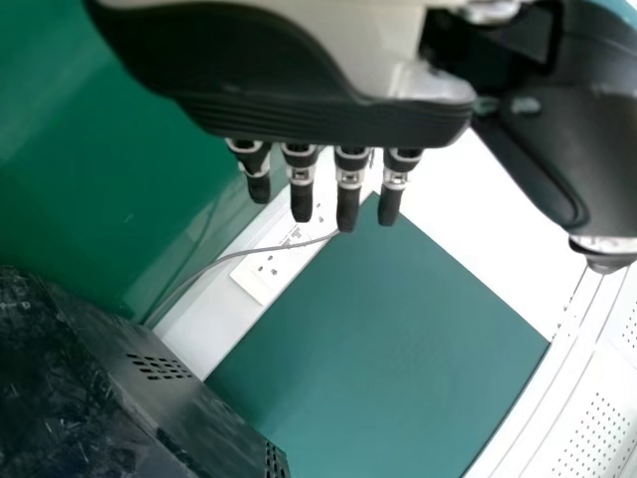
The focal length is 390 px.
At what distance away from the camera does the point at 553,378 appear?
0.556m

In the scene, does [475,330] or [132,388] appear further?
[475,330]

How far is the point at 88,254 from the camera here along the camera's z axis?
26.3 centimetres

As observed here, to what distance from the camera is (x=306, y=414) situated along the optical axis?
50.0cm

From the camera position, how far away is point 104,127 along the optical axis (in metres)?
0.208

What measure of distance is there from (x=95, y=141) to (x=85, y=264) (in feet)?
0.356

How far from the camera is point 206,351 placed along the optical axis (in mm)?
495

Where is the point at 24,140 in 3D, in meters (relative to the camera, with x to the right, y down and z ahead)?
(-0.154, -0.044, 0.159)

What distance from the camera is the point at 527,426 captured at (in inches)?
20.85

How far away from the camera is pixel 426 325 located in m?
0.557

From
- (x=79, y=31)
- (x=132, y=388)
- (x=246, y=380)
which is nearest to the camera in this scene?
(x=79, y=31)

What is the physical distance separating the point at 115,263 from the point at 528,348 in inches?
23.42

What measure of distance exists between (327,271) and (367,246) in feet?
0.231

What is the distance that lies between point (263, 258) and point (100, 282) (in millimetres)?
262

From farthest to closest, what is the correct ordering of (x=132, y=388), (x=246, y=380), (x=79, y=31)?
(x=246, y=380) → (x=132, y=388) → (x=79, y=31)

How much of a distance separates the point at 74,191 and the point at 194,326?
0.324 metres

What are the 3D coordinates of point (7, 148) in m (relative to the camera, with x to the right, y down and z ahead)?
(-0.159, -0.039, 0.152)

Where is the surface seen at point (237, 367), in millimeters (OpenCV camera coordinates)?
(-122, 189, 500)

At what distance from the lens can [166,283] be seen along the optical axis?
16.63 inches

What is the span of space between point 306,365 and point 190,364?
6.16 inches

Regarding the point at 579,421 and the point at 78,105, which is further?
the point at 579,421

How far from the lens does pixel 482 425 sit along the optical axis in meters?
0.528

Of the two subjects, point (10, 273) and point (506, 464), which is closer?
point (10, 273)
